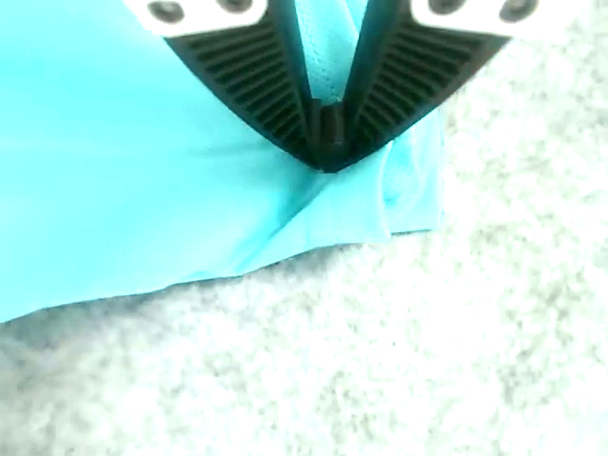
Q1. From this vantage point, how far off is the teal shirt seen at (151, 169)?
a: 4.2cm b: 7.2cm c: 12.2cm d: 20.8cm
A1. c

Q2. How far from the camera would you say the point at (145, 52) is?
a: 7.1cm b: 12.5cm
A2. b

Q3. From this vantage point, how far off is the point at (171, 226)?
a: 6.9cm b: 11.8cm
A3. b

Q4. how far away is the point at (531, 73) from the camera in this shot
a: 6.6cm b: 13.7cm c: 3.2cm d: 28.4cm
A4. b

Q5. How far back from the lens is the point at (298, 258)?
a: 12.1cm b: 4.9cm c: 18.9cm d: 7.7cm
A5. a

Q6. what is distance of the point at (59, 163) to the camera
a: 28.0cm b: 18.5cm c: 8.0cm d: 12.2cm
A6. d

